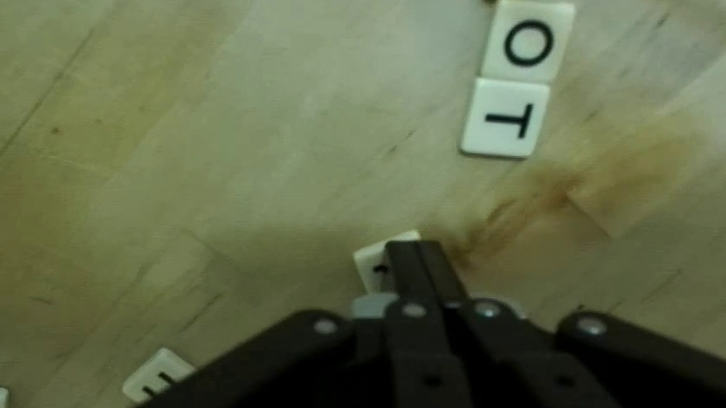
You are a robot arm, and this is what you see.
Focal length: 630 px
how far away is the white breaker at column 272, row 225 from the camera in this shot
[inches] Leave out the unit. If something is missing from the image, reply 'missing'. missing
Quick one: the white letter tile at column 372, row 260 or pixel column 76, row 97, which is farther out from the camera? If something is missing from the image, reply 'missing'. white letter tile at column 372, row 260
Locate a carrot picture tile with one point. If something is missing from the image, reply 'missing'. missing
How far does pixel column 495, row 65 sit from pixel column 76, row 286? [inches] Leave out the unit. 5
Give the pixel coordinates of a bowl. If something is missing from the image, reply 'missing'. missing
